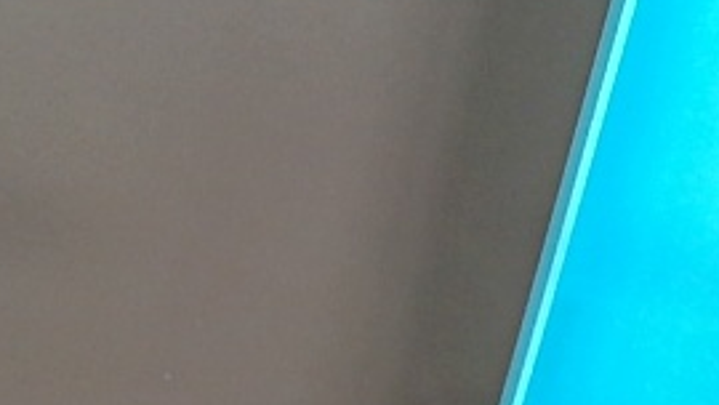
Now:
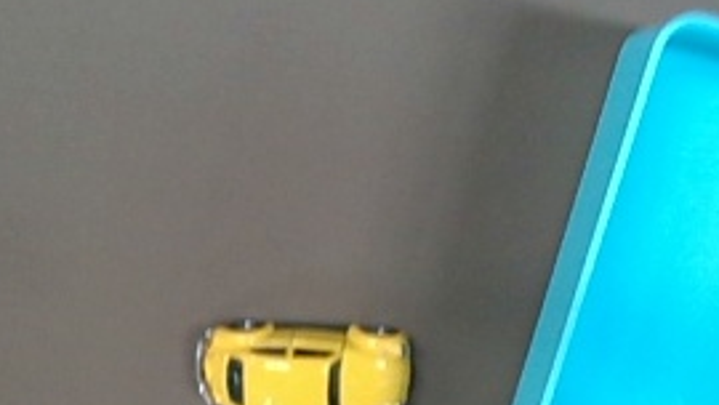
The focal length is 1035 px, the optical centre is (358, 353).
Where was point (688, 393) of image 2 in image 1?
[715, 302]
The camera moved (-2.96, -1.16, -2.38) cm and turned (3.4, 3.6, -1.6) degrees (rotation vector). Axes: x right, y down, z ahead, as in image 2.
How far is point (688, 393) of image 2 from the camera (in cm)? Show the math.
Match in image 1: (715, 302)
Lens distortion: small
Without the rotation = (715, 302) rotated by (-3.4, -3.6, 1.6) degrees = (644, 373)
Parallax in x = 644 - 688 = -44 px
Pixels from centre = 644 - 358 = 286 px
Depth = (focal length * move right - pixels from centre * move ahead) / parallax = (1035 * (-2.96) - 286 * (-2.38)) / (-44) = (-3063.6 - (-680.68)) / (-44) = -2382.92 / (-44) = 54.2 cm
